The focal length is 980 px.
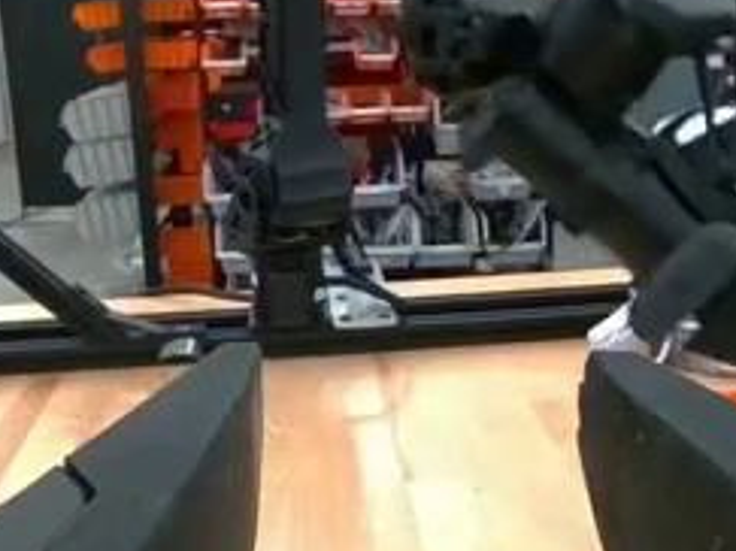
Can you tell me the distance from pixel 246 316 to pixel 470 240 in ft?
5.401

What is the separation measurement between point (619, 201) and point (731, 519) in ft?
1.284

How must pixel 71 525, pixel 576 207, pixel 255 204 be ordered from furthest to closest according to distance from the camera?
1. pixel 255 204
2. pixel 576 207
3. pixel 71 525

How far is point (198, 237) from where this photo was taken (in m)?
2.594

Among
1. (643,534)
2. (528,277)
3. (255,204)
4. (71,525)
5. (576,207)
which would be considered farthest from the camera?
(528,277)

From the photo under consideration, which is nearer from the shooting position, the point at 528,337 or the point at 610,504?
the point at 610,504

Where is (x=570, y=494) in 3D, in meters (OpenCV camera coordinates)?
(0.106, 0.115, 0.526)

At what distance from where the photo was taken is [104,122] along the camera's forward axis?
8.690ft

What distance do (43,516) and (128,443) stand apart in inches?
0.49

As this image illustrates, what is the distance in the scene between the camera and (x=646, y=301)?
1.396ft

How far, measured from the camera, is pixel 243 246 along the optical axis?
743mm

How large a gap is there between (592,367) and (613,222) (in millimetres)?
366

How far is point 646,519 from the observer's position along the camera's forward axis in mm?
89

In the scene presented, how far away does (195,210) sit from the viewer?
8.443 ft

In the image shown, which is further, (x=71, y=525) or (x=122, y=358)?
(x=122, y=358)

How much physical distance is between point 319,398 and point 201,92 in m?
1.899

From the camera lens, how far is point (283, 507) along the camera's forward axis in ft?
1.712

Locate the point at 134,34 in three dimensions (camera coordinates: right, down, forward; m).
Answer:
(-0.603, -0.621, 2.445)

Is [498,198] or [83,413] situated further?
[498,198]

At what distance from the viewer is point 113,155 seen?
2.675 meters

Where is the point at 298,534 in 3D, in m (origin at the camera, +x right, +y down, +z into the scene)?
(-0.036, 0.129, 0.495)

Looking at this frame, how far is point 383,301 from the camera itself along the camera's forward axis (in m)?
0.773

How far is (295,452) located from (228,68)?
1885mm
